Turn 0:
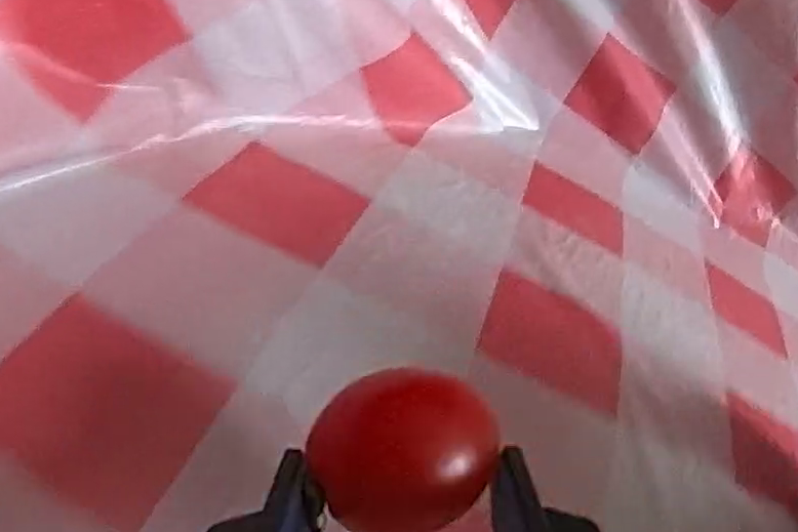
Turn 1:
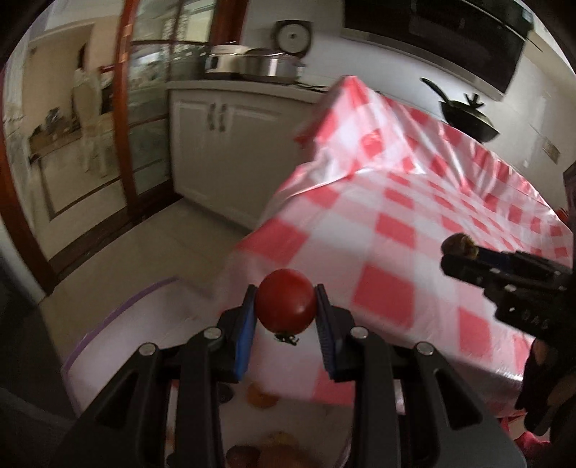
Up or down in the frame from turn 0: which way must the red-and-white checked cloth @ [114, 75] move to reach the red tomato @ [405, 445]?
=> down
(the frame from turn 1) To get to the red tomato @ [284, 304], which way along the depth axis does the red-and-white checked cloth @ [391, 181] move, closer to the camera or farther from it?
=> closer
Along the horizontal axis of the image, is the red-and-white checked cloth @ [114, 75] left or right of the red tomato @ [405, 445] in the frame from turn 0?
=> left
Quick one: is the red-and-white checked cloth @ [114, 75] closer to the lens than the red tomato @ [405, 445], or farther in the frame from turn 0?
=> farther
